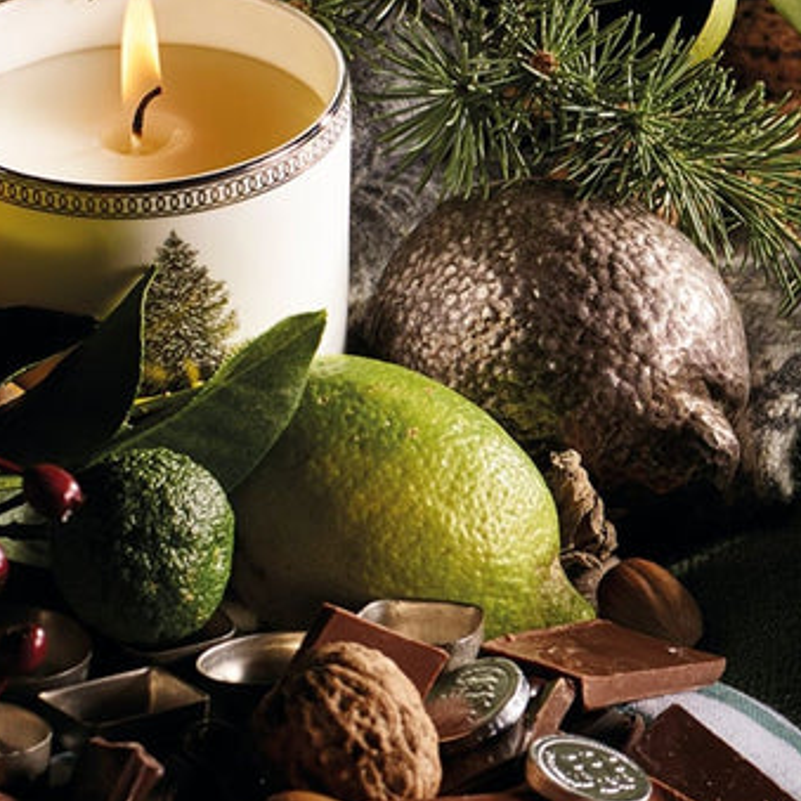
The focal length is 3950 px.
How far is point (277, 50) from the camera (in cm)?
82.2
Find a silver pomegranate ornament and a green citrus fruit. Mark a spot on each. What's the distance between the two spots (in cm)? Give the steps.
Silver pomegranate ornament: at (575, 331), depth ≈ 83.6 cm
Green citrus fruit: at (398, 504), depth ≈ 76.7 cm
Difference across the image ≈ 4.3 cm
Depth difference = 83.6 − 76.7 = 6.9 cm
Distance = √(difference across the image² + depth difference²) = √(4.3² + 6.9²) = 8.1 cm
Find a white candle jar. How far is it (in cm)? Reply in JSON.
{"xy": [159, 183], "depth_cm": 76.7}
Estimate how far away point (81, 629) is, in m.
0.744
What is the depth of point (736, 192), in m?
0.871
